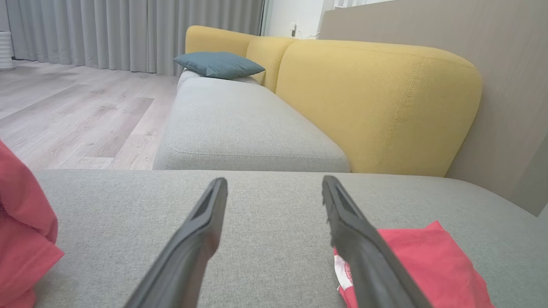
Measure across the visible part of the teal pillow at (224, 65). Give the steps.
Real size ≈ 55.4 cm
Opposite edges: (181, 65), (260, 65)
Apparent size = 260 - 181 = 79 px
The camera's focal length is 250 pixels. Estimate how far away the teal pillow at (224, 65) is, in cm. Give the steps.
Distance = focal length × real size / apparent size = 250 × 55.4 / 79 = 175.3 cm
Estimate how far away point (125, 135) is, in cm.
140.2
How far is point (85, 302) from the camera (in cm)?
20.5
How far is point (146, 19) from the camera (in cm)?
303.6
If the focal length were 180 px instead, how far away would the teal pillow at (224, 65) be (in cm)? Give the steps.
Distance = focal length × real size / apparent size = 180 × 55.4 / 79 = 126.2 cm
